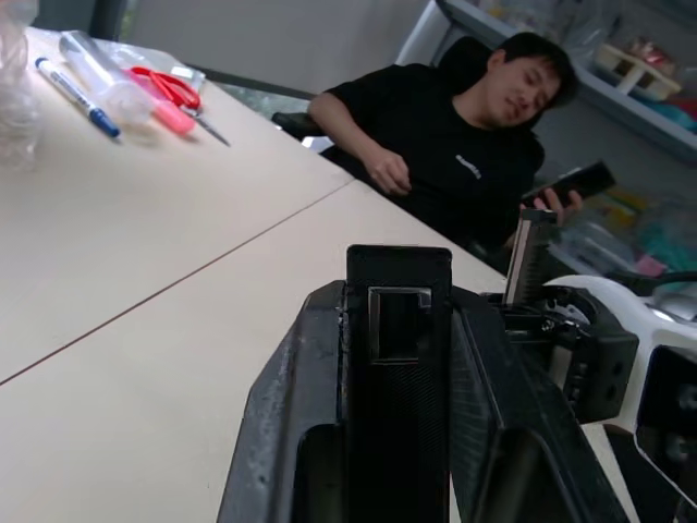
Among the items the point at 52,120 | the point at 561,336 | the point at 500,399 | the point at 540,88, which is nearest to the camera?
the point at 500,399

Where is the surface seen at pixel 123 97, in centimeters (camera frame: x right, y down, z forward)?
(-22.5, -16.6, 42.7)

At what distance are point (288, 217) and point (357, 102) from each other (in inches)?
24.66

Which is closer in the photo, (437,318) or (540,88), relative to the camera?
(437,318)

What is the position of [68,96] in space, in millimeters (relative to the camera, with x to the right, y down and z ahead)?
(-283, -169, 430)

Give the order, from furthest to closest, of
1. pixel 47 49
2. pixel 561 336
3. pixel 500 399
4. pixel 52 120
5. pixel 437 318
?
pixel 47 49 → pixel 52 120 → pixel 561 336 → pixel 437 318 → pixel 500 399

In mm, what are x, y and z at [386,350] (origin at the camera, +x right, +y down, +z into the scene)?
(7, 17, 82)

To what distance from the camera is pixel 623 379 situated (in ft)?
0.494

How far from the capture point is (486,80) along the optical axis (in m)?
0.993

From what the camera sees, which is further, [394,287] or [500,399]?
[394,287]

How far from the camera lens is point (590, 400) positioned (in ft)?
0.474

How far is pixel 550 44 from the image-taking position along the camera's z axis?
37.21 inches

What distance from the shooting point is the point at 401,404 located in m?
0.080

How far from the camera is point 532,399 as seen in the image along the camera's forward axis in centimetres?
6.2

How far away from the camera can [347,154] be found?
0.972 m

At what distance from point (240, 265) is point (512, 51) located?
908 millimetres

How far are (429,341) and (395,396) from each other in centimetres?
1.2

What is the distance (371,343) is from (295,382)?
0.023m

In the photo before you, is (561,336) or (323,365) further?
(561,336)

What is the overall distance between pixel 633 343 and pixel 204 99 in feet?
2.063

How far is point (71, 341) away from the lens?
216mm

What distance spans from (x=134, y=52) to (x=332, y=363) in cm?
69.0

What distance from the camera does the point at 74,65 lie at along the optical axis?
0.460 m
